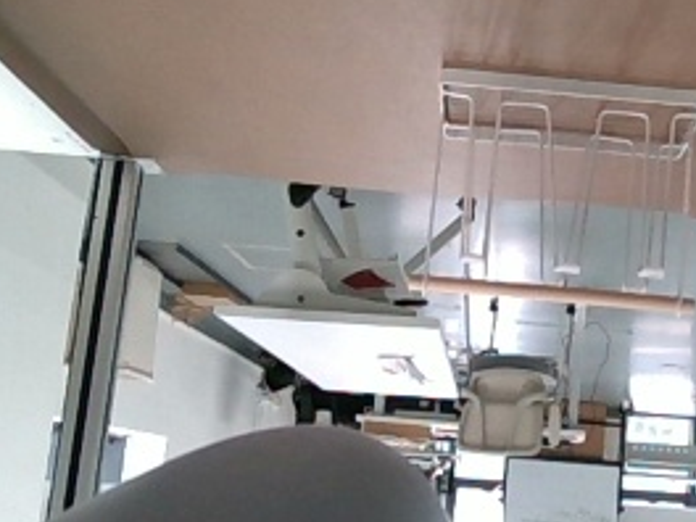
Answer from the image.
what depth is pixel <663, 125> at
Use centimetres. 88.7
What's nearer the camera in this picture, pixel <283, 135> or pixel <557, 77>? pixel <557, 77>
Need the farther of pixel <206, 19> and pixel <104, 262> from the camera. pixel <104, 262>
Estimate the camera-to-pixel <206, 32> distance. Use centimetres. 86.4
